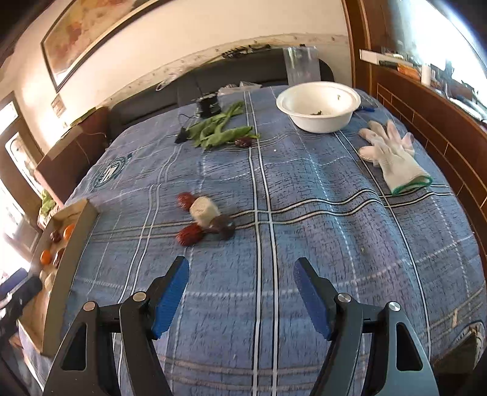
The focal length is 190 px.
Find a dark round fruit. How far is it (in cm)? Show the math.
Position in the image: (222, 224)
Endpoints: (212, 220), (234, 232)
Apparent size = √((234 − 212)² + (232 − 220)²) = 25 px
Real size ≈ 2.6 cm
Depth = focal length × real size / apparent size = 190 × 2.6 / 25 = 19.8 cm
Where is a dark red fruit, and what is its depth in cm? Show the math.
Position in the image: (191, 234)
Endpoints: (178, 242), (202, 228)
Apparent size = √((202 − 178)² + (242 − 228)²) = 28 px
Real size ≈ 3.0 cm
Depth = focal length × real size / apparent size = 190 × 3.0 / 28 = 20.4 cm
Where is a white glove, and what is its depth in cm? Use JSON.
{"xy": [389, 151], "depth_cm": 17.9}
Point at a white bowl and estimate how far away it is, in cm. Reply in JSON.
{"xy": [337, 100], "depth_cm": 27.5}
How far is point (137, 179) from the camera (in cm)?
32.6
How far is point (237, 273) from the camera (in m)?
0.164
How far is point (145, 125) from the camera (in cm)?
55.9
